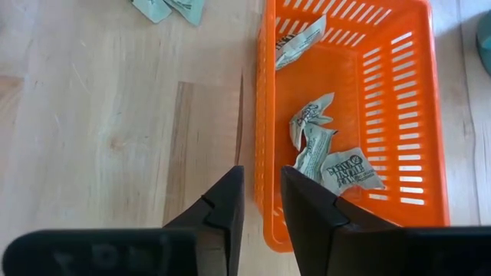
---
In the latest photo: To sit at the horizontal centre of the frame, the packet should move left.
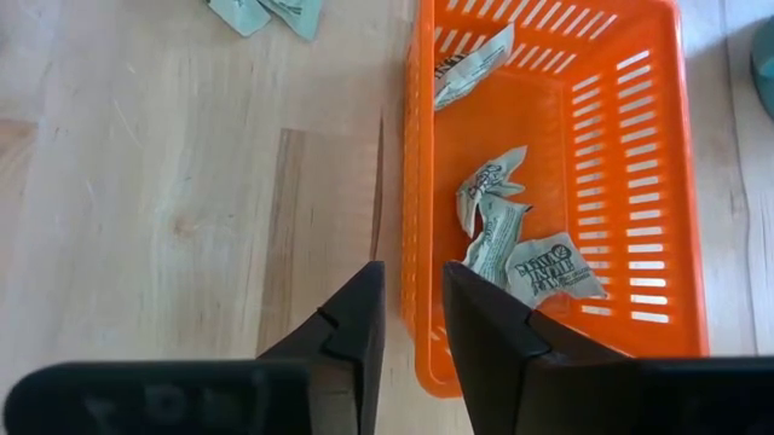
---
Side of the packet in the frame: right.
